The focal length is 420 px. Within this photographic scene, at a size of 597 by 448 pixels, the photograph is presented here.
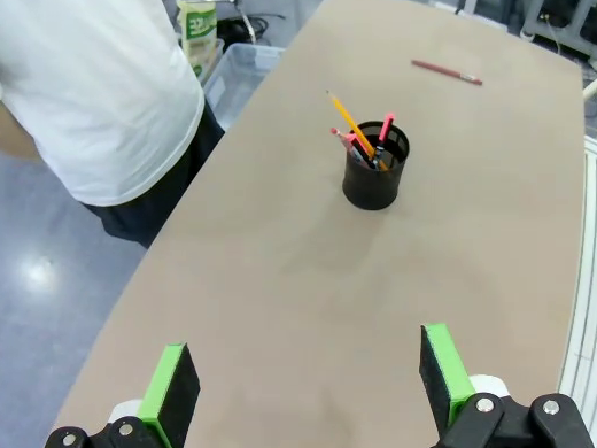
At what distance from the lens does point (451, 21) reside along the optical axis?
2.645 ft

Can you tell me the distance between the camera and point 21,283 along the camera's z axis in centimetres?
158.3

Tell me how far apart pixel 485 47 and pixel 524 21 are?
191.6cm

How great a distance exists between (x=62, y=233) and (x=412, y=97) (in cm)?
163.8

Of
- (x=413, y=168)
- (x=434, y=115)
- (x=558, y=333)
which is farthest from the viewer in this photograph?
(x=434, y=115)

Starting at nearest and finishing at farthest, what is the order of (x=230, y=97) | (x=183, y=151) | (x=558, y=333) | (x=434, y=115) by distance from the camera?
1. (x=558, y=333)
2. (x=434, y=115)
3. (x=183, y=151)
4. (x=230, y=97)

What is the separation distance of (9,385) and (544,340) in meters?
1.866

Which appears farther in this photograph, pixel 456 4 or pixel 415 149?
pixel 456 4

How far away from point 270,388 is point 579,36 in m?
2.625

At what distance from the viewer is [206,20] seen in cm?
173.8

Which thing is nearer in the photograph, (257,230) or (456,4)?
(257,230)

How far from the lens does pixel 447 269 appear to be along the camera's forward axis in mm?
546

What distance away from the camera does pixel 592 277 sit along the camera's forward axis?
65.9cm

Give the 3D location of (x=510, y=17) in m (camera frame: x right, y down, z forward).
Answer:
(1.355, -1.323, 2.199)

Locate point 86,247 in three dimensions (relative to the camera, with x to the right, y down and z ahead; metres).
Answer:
(-0.921, 0.101, 1.650)

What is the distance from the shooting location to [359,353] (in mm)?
499

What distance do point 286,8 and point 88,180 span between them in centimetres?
206.2

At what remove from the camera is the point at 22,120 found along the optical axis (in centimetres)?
56.2

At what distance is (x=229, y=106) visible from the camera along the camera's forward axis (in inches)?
75.08

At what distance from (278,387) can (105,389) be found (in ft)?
0.764

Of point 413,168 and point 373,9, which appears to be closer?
point 413,168

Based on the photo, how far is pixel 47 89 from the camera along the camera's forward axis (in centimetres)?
52.5

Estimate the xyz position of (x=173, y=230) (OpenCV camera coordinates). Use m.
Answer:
(-0.181, 0.009, 0.589)
